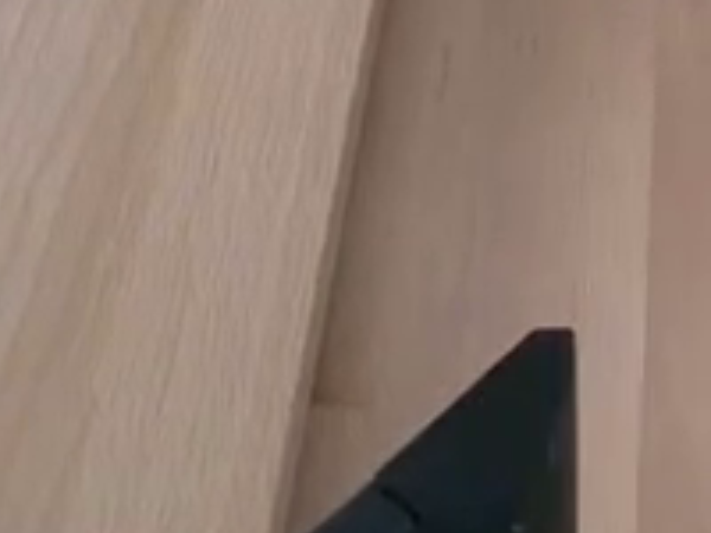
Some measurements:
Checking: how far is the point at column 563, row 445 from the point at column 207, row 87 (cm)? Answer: 20.9 cm
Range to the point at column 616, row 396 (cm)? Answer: 28.2 cm
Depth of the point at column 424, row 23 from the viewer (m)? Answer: 0.327 m
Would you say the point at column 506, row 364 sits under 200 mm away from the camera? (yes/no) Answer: Yes
